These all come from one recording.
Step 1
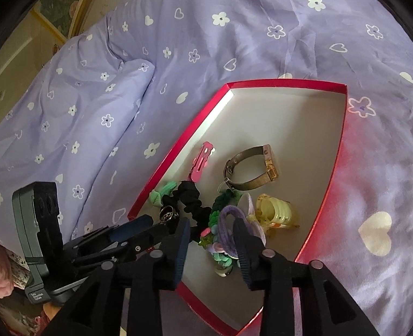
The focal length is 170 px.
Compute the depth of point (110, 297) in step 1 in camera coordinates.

4.6 cm

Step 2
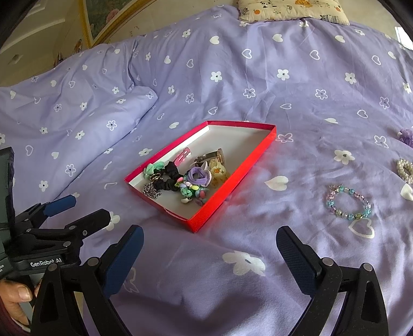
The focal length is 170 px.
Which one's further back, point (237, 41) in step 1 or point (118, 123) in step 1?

point (118, 123) in step 1

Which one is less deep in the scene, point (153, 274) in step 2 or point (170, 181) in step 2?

point (153, 274) in step 2

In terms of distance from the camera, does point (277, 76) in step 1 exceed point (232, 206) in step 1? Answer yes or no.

yes

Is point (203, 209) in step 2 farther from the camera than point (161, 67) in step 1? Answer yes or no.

no

